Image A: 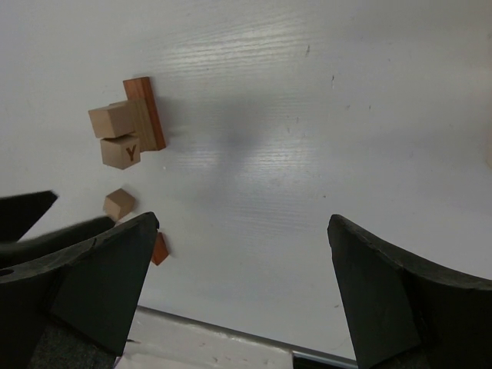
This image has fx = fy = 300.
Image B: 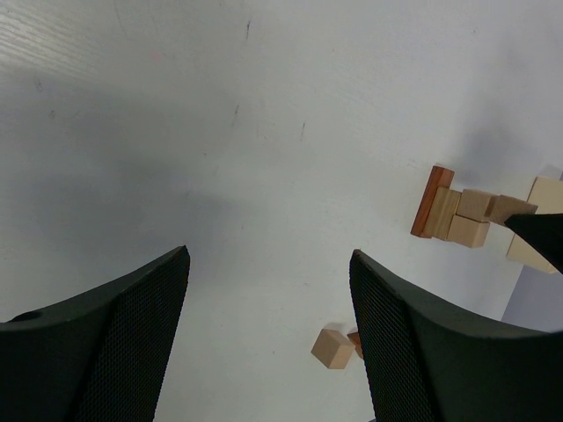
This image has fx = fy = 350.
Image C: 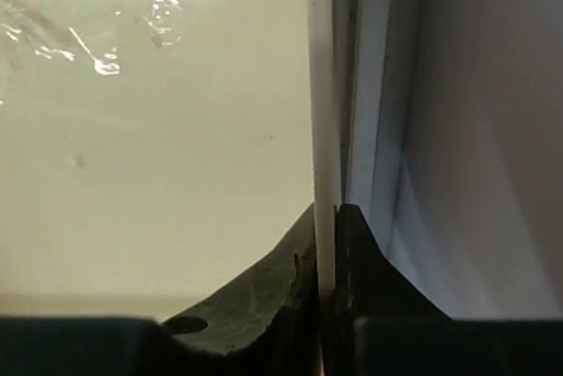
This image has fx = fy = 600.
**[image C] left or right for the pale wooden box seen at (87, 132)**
left

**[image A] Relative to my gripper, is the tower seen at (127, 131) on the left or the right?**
left

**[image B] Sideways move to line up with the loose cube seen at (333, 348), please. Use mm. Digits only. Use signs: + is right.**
63

